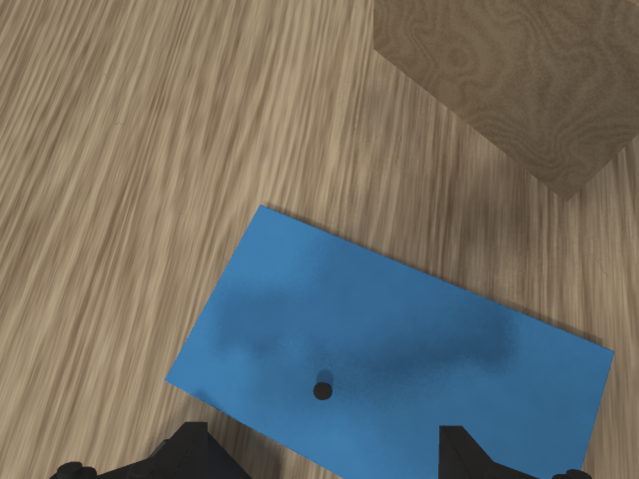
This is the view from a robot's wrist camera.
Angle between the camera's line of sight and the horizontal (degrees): 70
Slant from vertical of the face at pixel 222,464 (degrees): 0
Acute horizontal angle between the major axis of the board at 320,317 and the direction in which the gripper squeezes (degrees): 25
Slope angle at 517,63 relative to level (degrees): 90
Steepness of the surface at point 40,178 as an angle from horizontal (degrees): 0
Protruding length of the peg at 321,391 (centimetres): 1
